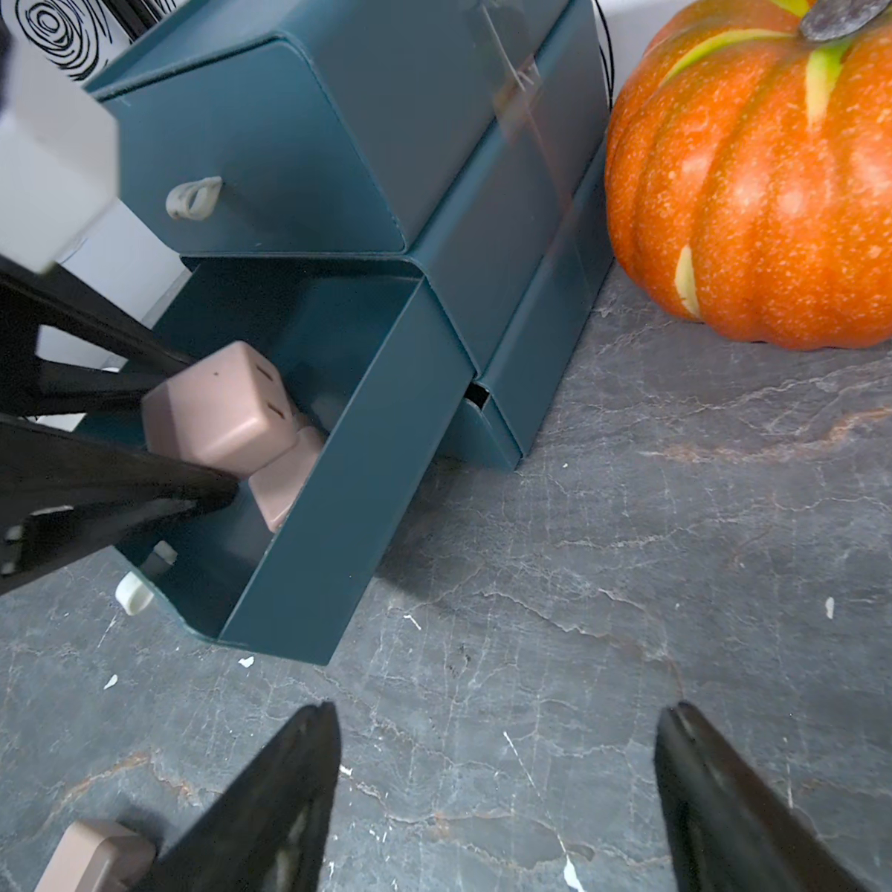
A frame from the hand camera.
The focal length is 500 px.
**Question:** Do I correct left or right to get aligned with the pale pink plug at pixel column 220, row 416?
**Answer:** left

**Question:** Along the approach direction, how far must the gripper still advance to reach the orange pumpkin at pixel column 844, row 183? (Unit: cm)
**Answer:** 15.2cm

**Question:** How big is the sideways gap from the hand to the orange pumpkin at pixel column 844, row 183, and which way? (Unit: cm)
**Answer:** right 13.3cm

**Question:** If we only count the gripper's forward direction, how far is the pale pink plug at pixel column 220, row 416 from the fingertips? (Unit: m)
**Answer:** 0.099m

